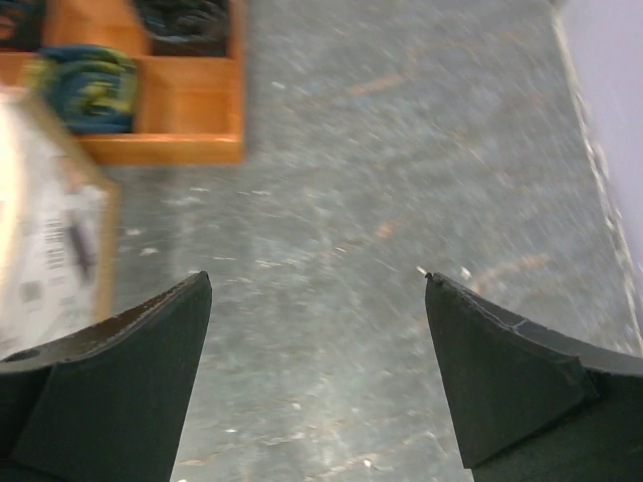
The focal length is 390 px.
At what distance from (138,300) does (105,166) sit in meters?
0.139

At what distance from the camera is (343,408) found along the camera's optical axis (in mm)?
352

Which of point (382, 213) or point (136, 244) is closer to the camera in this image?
point (136, 244)

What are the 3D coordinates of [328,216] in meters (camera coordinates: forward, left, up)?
(0.401, -0.007, 0.026)

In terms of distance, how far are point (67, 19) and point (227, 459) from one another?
443 mm

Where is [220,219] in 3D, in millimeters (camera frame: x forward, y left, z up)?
(385, 99, 23)

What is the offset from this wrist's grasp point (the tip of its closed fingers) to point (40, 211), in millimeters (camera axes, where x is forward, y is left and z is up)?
(95, 175, 36)

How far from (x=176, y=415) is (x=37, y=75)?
0.362 m

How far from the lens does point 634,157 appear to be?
463 mm

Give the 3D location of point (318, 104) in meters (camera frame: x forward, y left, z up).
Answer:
(0.436, 0.003, 0.153)

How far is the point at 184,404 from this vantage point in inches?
4.78

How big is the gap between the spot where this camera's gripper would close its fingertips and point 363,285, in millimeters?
241

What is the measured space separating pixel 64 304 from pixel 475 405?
0.922ft

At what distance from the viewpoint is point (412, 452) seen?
34.9 cm

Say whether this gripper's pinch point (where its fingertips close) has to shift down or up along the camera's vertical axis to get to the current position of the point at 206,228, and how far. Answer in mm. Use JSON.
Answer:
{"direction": "up", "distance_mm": 30}

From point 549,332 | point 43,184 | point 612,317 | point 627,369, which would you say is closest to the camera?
point 627,369

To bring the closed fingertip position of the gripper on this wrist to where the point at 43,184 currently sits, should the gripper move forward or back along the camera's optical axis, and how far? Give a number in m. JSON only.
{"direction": "forward", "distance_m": 0.100}

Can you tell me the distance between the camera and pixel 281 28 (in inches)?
18.02

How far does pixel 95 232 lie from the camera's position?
0.332 metres

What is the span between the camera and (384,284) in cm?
38.9

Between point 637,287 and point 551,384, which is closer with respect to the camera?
point 551,384

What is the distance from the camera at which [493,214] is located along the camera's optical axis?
1.401ft

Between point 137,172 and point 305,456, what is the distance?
12.21 inches

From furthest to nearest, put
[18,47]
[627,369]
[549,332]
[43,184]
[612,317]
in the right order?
[612,317] → [18,47] → [43,184] → [549,332] → [627,369]

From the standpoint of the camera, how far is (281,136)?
419 millimetres

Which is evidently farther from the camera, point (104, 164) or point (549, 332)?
point (104, 164)

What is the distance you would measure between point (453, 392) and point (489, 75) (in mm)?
469
